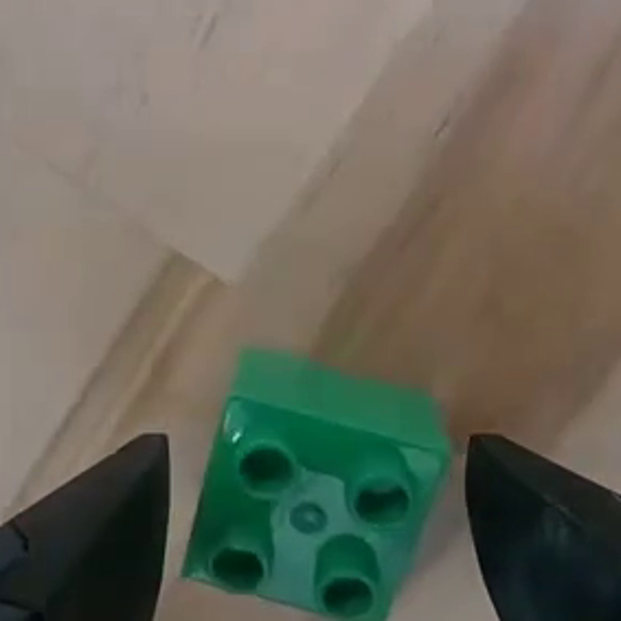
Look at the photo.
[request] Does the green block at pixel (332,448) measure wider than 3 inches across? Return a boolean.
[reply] False
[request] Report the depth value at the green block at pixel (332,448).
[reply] 3.7 inches or so.
